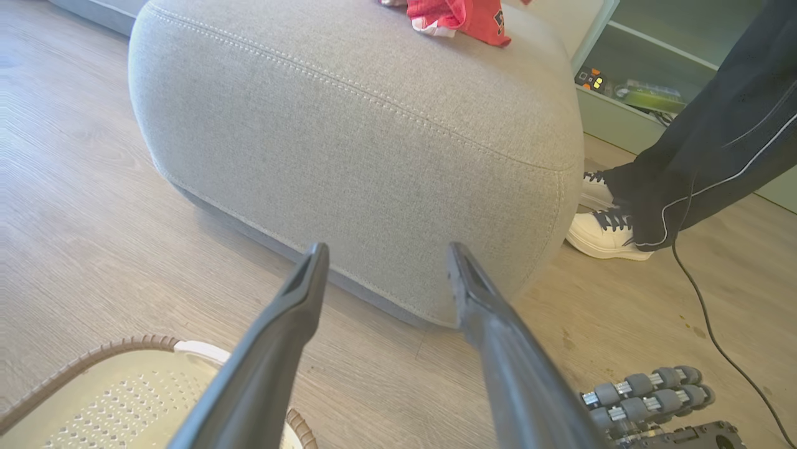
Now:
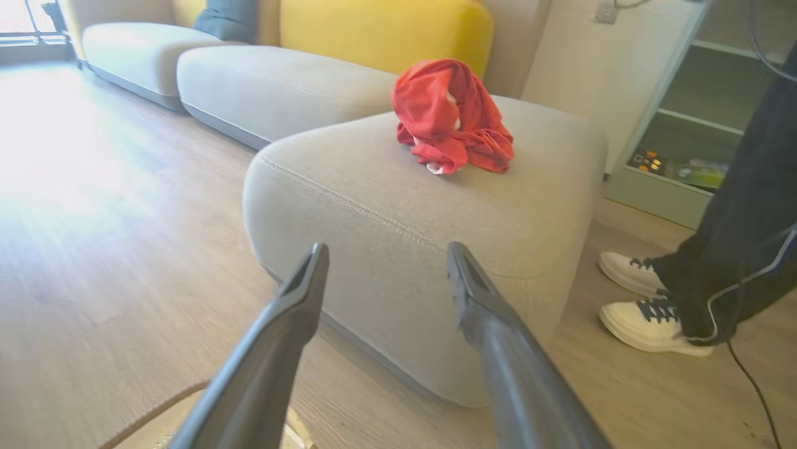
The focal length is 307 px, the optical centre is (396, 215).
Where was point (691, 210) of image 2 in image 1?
[627, 131]
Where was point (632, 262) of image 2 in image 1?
[585, 175]
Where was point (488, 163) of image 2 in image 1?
[488, 29]
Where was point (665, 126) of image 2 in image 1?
[611, 42]
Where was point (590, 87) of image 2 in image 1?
out of view
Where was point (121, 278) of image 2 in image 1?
out of view
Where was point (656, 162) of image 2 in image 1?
[598, 80]
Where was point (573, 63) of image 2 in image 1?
out of view
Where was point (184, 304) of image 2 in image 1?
[63, 245]
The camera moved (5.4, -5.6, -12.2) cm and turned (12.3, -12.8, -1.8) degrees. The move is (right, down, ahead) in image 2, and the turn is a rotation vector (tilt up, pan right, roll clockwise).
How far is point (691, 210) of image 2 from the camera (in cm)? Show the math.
Same point in image 1: (627, 131)
Lens distortion: too large to triangulate
Estimated depth: about 125.6 cm
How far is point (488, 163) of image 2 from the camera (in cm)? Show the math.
Same point in image 1: (488, 29)
Lens distortion: small
With the camera's turn undone = (488, 29) rotated by (-12.3, 12.8, 1.8) degrees = (560, 101)
Disparity in x = 560 - 488 = 72 px
Pixels from centre = 560 - 396 = 164 px
Depth = (focal length * move right - pixels from centre * move ahead) / disparity = (307 * 5.4 - 164 * (-12.2)) / 72 = (1657.8 - (-2000.8)) / 72 = 3658.6 / 72 = 50.8 cm
